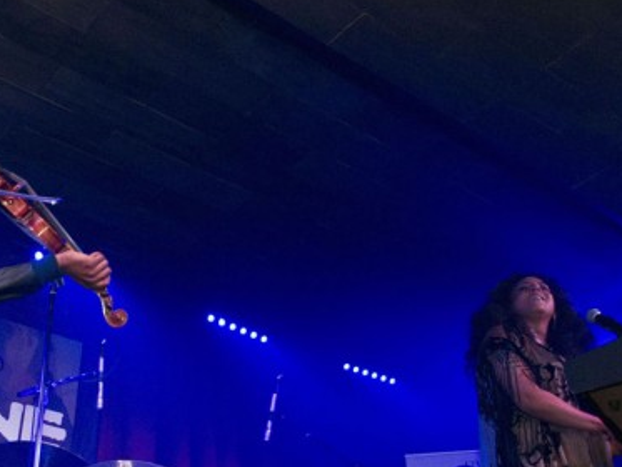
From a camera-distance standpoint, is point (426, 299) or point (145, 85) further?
point (426, 299)

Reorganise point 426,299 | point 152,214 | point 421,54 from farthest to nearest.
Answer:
point 426,299, point 152,214, point 421,54

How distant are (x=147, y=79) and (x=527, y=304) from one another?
2239 millimetres

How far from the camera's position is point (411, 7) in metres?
3.78

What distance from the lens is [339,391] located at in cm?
716

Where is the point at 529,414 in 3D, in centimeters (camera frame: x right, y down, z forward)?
(69, 57, 250)

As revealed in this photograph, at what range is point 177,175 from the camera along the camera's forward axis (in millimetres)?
4825

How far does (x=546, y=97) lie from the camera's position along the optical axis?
4.29 m

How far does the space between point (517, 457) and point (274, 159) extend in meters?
2.60

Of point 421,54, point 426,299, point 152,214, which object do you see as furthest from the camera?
point 426,299

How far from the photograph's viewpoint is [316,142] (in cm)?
455

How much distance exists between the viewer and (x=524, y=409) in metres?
2.49

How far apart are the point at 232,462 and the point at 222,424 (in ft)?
1.01

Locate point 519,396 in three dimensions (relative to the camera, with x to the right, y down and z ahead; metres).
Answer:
(0.66, 0.52, 2.52)

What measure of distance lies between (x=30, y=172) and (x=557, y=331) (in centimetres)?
310

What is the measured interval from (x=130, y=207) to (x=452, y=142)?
6.81 ft

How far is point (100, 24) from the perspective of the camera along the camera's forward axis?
3780 mm

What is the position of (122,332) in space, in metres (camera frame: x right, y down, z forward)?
(-1.43, 0.75, 5.88)

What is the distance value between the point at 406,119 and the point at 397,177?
51cm

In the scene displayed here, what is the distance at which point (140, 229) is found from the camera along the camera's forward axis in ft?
17.4

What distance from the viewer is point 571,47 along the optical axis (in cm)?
400

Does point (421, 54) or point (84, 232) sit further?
point (84, 232)

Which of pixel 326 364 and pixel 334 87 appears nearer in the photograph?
pixel 334 87
